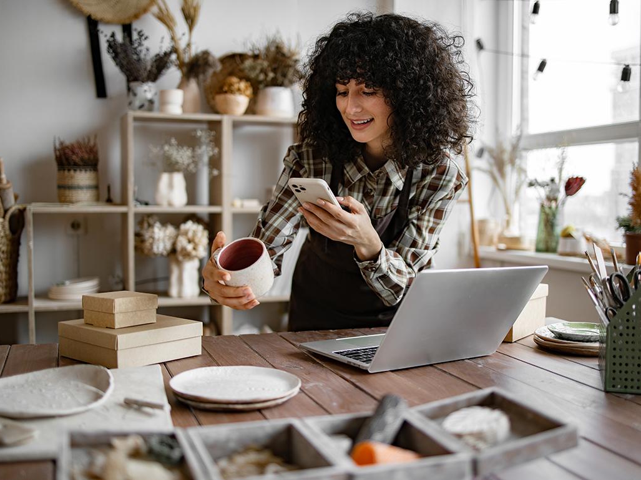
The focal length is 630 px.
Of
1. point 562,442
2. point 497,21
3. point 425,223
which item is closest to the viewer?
point 562,442

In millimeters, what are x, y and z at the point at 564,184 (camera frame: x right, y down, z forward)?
(1146, -259, 2945)

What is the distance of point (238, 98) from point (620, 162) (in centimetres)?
185

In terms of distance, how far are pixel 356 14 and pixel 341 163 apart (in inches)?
18.1

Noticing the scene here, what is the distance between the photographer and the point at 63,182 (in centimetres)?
297

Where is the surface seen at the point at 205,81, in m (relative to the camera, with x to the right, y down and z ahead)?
(-0.60, -0.83, 3.27)

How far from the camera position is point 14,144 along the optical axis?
123 inches

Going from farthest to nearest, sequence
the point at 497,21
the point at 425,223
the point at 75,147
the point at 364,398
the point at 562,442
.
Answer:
the point at 497,21 > the point at 75,147 > the point at 425,223 > the point at 364,398 > the point at 562,442

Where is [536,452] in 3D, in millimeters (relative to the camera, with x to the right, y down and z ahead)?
(252, 248, 731)

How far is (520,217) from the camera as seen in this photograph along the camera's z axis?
3.57 m

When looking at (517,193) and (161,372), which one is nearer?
(161,372)

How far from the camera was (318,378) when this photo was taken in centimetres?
119

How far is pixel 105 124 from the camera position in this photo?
3231 mm

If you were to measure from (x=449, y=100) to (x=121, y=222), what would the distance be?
2.09 meters

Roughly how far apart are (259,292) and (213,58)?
6.92ft

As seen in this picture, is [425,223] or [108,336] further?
[425,223]

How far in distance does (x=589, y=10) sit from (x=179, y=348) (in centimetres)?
273

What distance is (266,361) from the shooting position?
131 centimetres

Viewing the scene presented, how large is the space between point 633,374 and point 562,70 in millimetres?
2474

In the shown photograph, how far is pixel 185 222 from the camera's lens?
11.1ft

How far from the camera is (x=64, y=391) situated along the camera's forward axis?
1025mm

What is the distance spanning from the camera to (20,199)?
314 centimetres

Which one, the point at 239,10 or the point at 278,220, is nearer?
the point at 278,220
